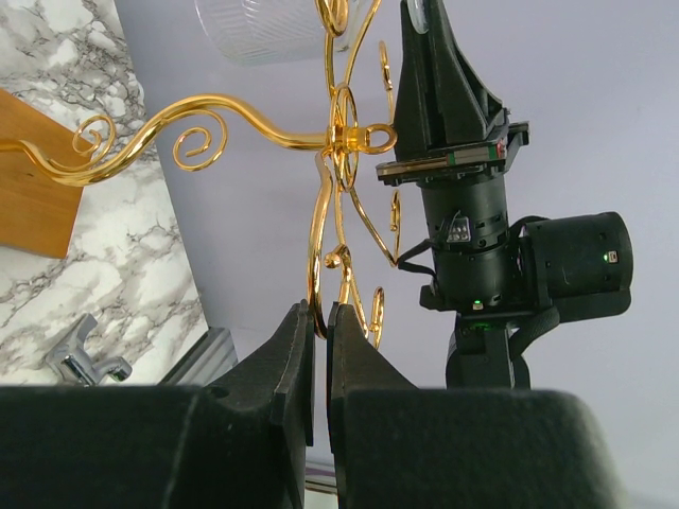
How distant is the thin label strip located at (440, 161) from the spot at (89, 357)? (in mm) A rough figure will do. approximately 391 mm
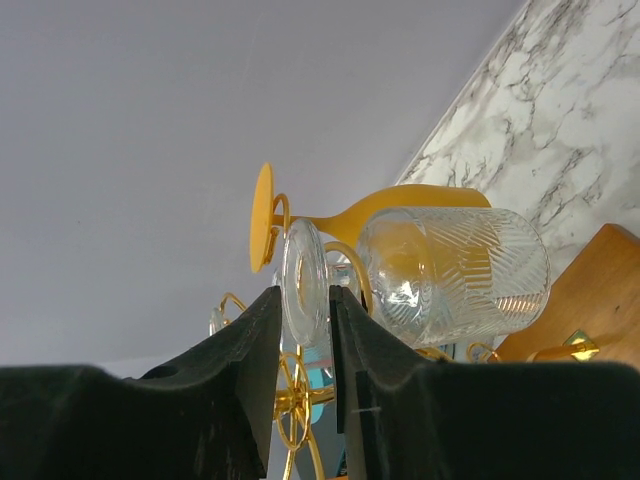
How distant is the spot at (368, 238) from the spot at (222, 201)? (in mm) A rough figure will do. approximately 486 mm
